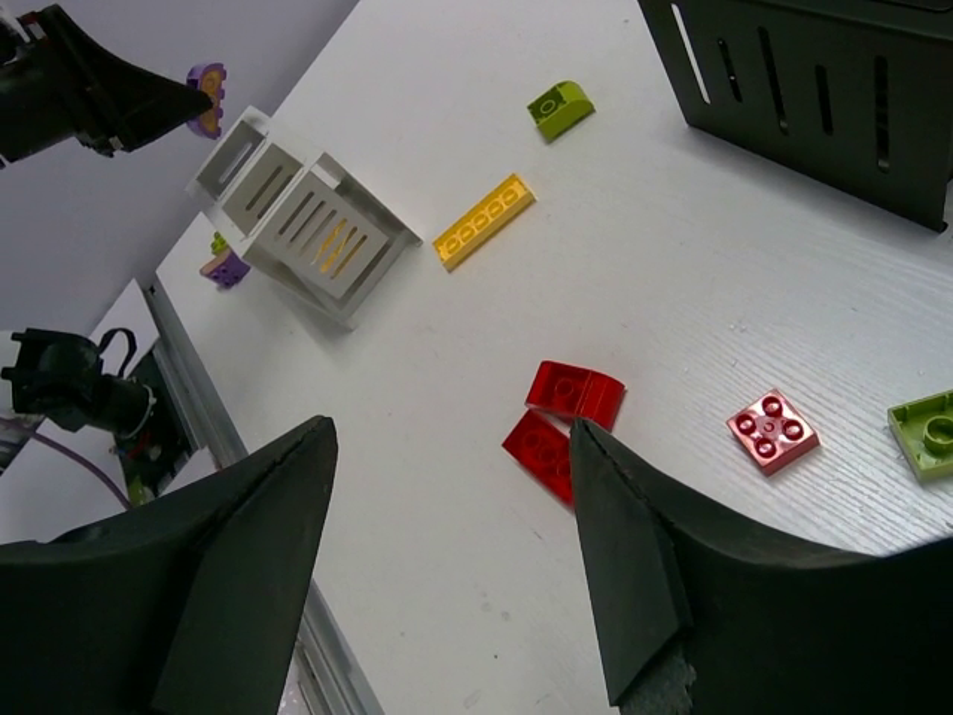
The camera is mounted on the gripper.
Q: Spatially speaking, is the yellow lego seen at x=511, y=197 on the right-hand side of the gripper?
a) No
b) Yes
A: b
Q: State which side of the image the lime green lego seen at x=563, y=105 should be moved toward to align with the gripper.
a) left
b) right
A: a
